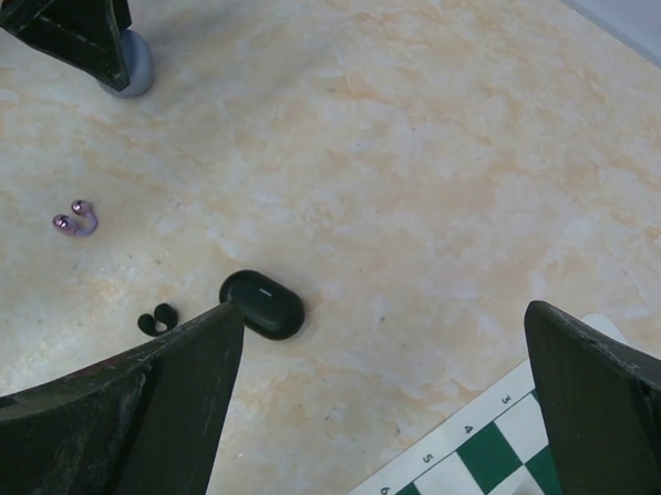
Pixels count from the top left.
L/R offset from the jaws to the pale purple earbud = left by 0.253 metres
jaw tips to the pale purple earbud forward along the gripper's pointing direction = 0.171 metres
